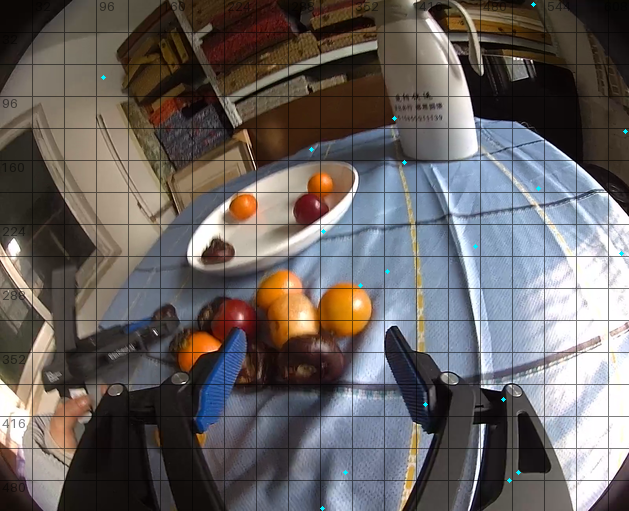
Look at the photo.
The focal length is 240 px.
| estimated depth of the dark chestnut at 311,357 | 135 mm |
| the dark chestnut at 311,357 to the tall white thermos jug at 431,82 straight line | 361 mm |
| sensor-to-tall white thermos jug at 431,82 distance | 232 mm |
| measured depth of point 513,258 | 153 mm |
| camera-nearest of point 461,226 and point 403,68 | point 461,226 |
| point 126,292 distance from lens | 404 mm |
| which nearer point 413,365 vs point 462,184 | point 413,365 |
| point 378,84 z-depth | 831 mm |
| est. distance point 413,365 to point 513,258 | 153 mm |
